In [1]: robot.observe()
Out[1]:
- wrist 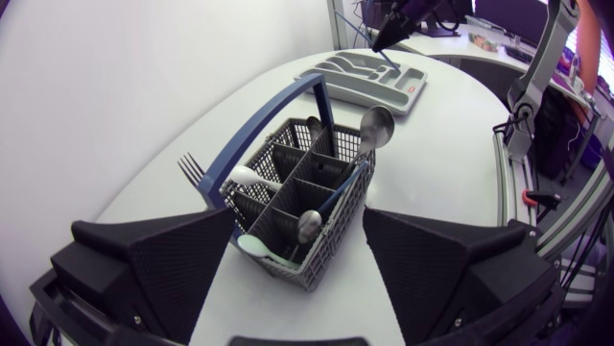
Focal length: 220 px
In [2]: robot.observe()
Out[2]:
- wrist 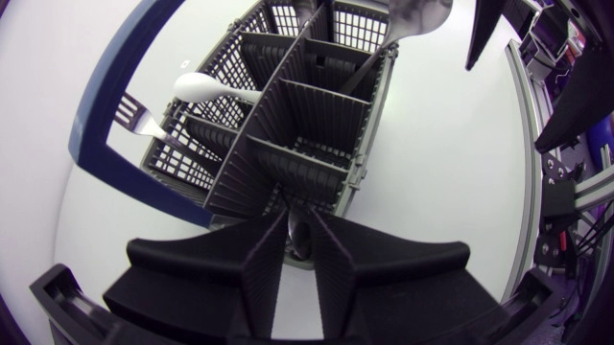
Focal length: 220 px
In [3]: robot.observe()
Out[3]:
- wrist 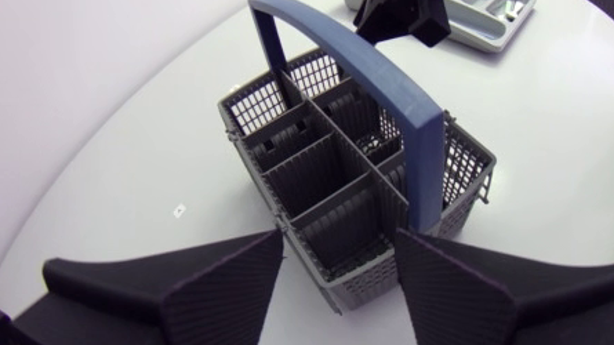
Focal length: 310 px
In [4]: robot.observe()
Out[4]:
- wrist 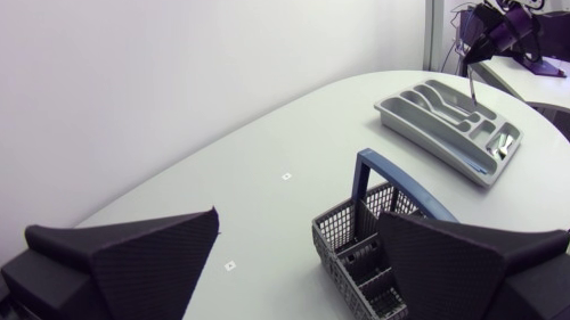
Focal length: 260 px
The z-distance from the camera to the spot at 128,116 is 55.6 centimeters.
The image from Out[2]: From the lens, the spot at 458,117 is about 23.5 centimeters away.
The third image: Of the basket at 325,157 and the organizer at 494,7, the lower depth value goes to the basket.
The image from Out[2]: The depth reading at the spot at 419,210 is 20.6 centimeters.
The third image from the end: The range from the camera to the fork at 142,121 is 13.4 centimeters.
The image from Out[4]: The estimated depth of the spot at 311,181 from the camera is 54.5 centimeters.
